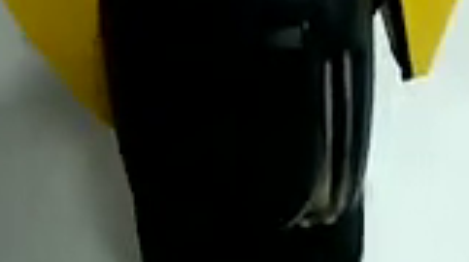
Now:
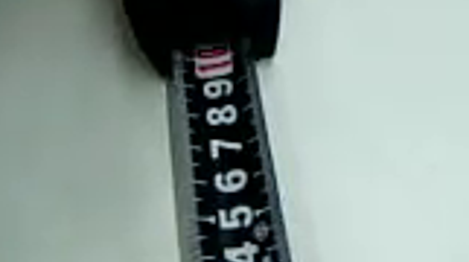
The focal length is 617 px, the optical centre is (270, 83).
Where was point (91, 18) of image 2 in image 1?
[97, 202]
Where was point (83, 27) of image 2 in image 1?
[85, 214]
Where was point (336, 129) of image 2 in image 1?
out of view
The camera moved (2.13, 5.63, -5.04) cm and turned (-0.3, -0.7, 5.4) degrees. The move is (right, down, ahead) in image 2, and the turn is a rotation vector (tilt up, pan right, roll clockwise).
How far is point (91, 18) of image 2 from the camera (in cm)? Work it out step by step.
Match in image 1: (97, 202)
Lens distortion: too large to triangulate
Depth: about 20.5 cm
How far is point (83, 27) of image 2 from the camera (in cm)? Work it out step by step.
Match in image 1: (85, 214)
Lens distortion: too large to triangulate
Depth: about 20.3 cm
